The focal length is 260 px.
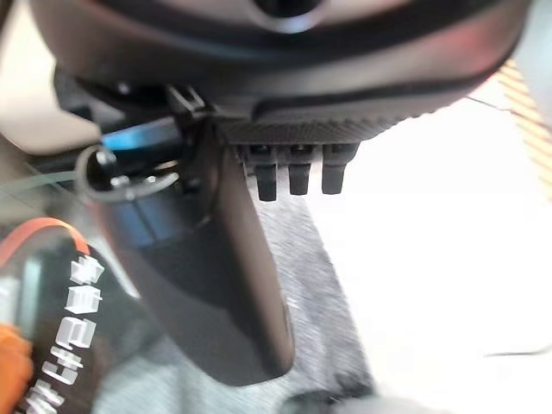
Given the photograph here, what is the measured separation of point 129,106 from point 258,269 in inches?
1.79

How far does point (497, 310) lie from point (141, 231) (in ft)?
2.377

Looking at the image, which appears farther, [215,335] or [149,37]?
[215,335]

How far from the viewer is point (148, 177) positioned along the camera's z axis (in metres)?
0.051

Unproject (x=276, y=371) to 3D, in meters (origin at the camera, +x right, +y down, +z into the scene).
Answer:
(0.001, 0.052, 0.087)

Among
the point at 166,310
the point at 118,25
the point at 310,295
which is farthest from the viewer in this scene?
the point at 310,295

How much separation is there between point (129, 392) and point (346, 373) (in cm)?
42.6

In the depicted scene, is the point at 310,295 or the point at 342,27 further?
the point at 310,295

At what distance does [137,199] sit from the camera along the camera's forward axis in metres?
0.048

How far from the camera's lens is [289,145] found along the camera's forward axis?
0.110 m

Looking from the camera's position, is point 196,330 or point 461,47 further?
point 196,330

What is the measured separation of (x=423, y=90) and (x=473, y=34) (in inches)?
0.40

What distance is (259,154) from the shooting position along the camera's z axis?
11.8 cm

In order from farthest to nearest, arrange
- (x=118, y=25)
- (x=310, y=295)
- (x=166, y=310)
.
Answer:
1. (x=310, y=295)
2. (x=166, y=310)
3. (x=118, y=25)

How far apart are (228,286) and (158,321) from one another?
0.066 ft

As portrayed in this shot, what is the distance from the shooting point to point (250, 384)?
89 millimetres

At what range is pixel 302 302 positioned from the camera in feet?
1.915

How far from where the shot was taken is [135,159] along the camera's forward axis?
51 millimetres

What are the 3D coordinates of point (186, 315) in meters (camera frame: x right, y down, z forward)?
(-0.021, 0.024, 0.062)

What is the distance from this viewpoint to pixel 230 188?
0.060 metres

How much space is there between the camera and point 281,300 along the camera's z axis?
88 millimetres

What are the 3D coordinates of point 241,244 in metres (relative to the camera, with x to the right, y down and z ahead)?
(-0.007, 0.007, 0.059)

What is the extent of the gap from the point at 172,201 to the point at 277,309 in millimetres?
49
